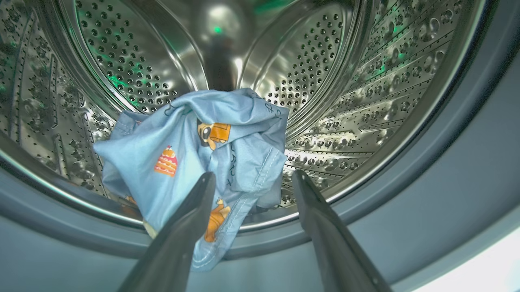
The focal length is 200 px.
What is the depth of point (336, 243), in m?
0.061
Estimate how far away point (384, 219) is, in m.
0.133
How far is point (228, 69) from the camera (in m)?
0.353
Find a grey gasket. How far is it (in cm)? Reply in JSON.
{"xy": [467, 194], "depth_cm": 10.4}
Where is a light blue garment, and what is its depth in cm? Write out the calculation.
Pixel: (191, 162)
Edge pixels: (143, 216), (261, 97)
Span in the image = sqrt((261 - 143)^2 + (216 - 97)^2) = 168 px
Physical span ≈ 11.5 cm
Depth = focal length * physical span / span in the image = 200 * 11.5 / 168 = 13.7 cm
